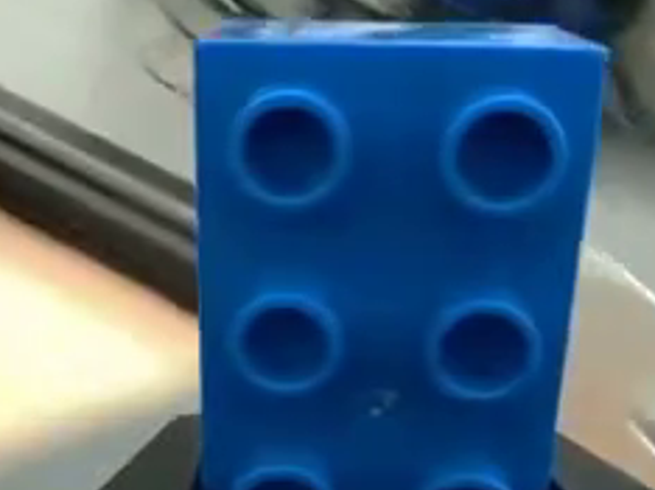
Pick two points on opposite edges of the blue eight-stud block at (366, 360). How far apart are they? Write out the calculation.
Real span ≈ 3.3 cm
Edge pixels: (203, 356), (561, 365)
Apparent span = sqrt((561 - 203)^2 + (365 - 356)^2) = 358 px
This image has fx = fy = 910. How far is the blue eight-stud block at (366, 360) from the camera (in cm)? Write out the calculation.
Distance from the camera = focal length * real span / apparent span = 910 * 3.3 / 358 = 8.4 cm
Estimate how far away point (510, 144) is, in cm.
7.5
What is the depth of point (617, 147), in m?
2.425
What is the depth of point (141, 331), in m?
0.272
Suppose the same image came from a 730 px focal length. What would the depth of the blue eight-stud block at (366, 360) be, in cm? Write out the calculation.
Distance from the camera = focal length * real span / apparent span = 730 * 3.3 / 358 = 6.7 cm
